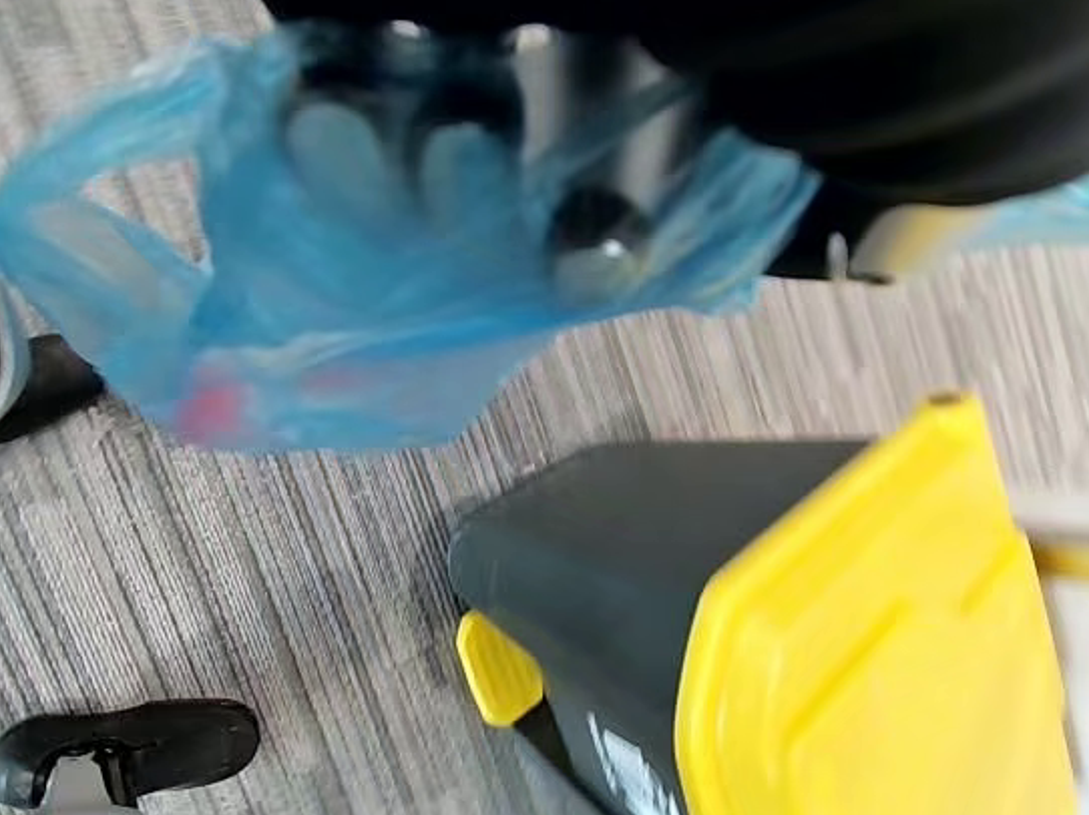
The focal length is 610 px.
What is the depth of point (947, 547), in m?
0.381
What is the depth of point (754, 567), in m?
0.329
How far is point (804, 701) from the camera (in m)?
0.300
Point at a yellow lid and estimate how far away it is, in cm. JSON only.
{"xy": [503, 675], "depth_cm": 62.2}
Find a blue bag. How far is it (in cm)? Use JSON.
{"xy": [374, 286], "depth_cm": 8.7}
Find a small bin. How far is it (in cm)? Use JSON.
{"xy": [754, 627], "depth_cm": 30.3}
